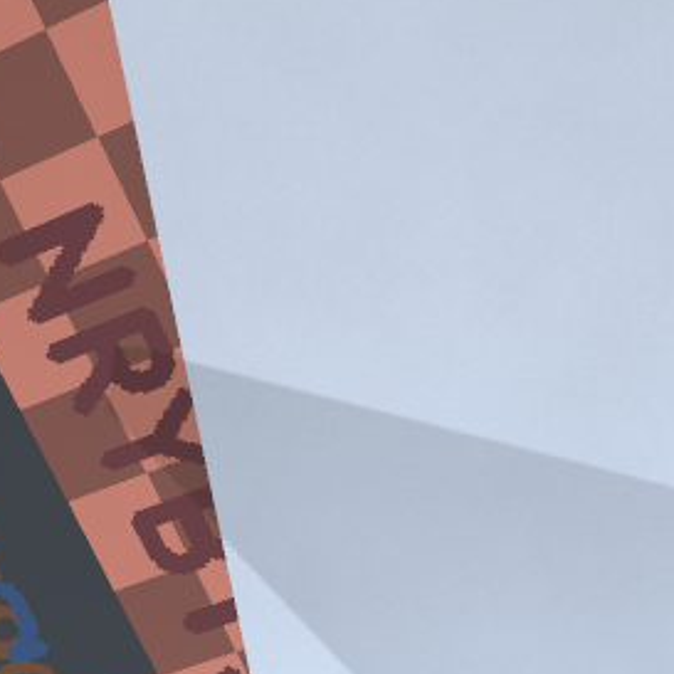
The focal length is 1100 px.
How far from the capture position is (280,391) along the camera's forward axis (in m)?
0.145

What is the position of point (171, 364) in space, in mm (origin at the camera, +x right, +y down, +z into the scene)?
(-22, 3, 146)

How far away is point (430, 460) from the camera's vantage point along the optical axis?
145 millimetres

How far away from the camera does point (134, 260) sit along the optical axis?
14.2 centimetres

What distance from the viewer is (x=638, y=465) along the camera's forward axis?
0.142 m

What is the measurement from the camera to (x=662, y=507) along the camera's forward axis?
0.472 ft

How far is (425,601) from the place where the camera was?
0.499 feet

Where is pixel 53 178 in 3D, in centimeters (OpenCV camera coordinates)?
(-3.6, -2.0, 14.0)

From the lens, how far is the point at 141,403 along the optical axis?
0.148 metres

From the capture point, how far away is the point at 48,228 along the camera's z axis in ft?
0.465

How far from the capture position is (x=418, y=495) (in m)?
0.147

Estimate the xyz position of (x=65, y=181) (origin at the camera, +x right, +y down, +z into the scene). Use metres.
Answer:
(-0.035, -0.020, 0.139)
